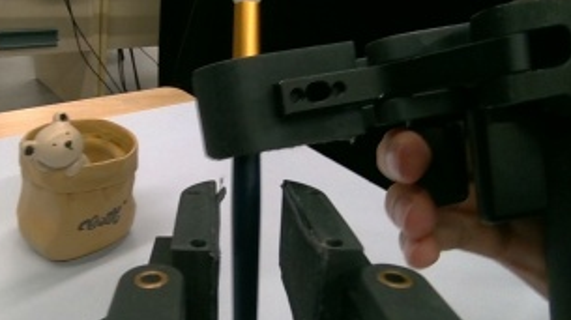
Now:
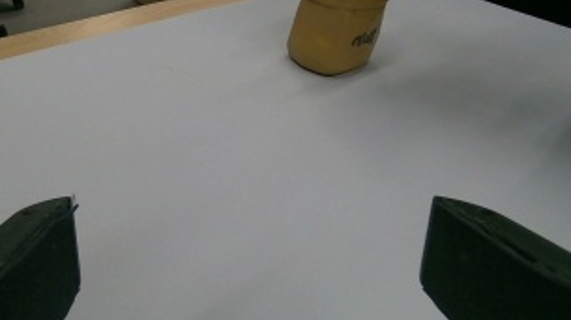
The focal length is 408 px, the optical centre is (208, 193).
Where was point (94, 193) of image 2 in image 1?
out of view
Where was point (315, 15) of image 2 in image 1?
[28, 192]
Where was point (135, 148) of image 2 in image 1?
out of view
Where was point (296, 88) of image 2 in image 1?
[0, 285]
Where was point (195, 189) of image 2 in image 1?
out of view
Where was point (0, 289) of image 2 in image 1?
on the gripper
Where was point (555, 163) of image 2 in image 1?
out of view
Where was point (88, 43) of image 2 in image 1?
out of view
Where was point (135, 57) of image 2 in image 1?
out of view
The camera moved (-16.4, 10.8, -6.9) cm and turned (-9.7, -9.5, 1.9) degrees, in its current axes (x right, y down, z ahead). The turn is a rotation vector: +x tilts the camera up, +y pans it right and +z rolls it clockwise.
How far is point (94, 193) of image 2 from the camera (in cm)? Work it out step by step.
Match in image 1: out of view, so can't triangulate
Estimated depth ≈ 25.5 cm
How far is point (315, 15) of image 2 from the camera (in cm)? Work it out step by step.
Match in image 1: (28, 192)
Lens distortion: small
Corrected for the turn = (28, 192) rotated by (9.7, 9.5, -1.9) degrees = (101, 129)
Shift in x = 101 − 315 = -214 px
Pixels from centre = 101 − 208 = -107 px
Depth = (focal length × move right − pixels from centre × move ahead) / shift = (408 × (-16.4) − (-107) × (-6.9)) / (-214) = (-6691.2 − 738.3) / (-214) = -7429.5 / (-214) = 34.7 cm
